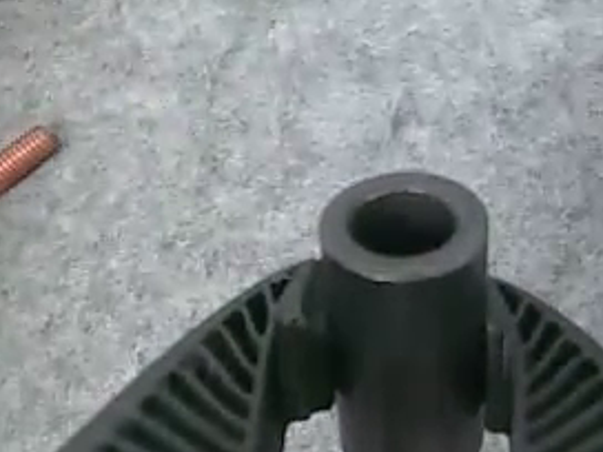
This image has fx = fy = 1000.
depth at the spot at pixel x=242, y=142 = 28.1 centimetres
the black sleeve at x=404, y=337 camera distance = 11.7 centimetres
depth of the spot at pixel x=311, y=169 = 27.2 centimetres
the spot at pixel x=364, y=313 distance from viewpoint = 11.6 centimetres
camera-to-spot at pixel x=191, y=45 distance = 29.8 centimetres
the spot at pixel x=420, y=379 distance from viewpoint = 12.1 centimetres
viewer distance to the spot at pixel x=537, y=291 = 24.1 centimetres
